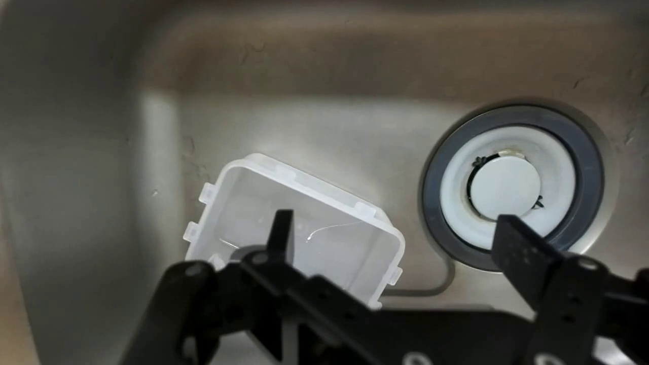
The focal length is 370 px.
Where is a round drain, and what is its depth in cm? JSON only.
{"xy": [505, 187], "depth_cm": 41.2}
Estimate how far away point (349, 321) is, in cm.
8.2
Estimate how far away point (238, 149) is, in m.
0.382
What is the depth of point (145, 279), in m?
0.394
